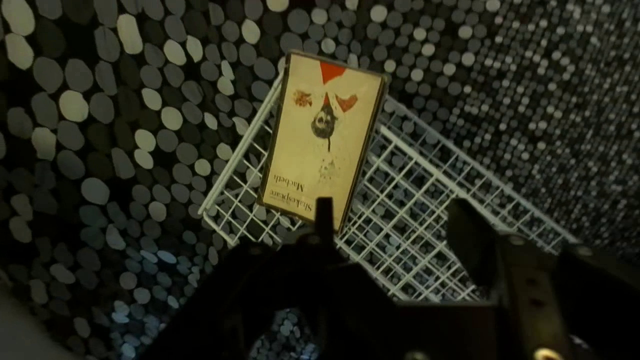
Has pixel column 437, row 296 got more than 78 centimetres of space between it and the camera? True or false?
False.

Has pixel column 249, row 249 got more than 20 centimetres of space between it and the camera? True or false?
False.

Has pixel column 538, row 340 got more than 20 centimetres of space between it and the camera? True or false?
False.

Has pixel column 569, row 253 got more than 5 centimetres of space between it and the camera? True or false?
True.

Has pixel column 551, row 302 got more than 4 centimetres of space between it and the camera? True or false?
True.

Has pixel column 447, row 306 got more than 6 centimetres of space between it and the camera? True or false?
True.

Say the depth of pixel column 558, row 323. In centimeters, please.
7.9

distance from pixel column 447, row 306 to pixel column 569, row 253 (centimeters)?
5.2

